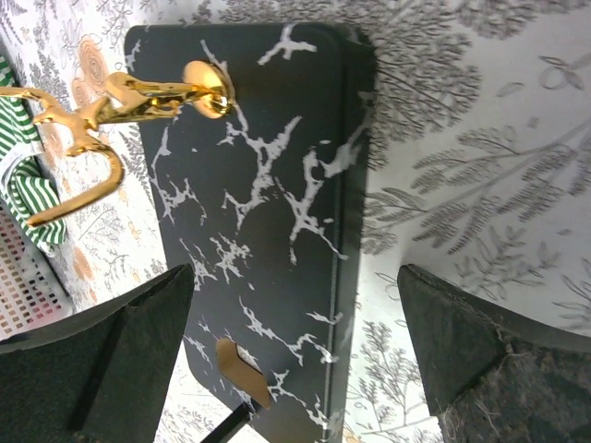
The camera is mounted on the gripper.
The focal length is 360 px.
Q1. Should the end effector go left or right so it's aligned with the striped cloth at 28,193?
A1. Left, judging by the image.

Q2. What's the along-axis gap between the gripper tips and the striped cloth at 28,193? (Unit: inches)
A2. I'd say 8.1 inches.

